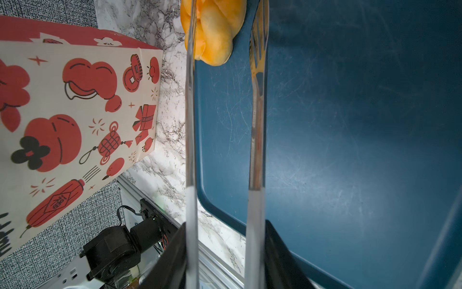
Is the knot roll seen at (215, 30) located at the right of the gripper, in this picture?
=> Nope
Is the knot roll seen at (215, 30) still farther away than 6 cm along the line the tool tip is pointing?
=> Yep
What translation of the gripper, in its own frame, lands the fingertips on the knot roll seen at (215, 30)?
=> Left: 1.2 cm; up: 10.9 cm; forward: 13.7 cm
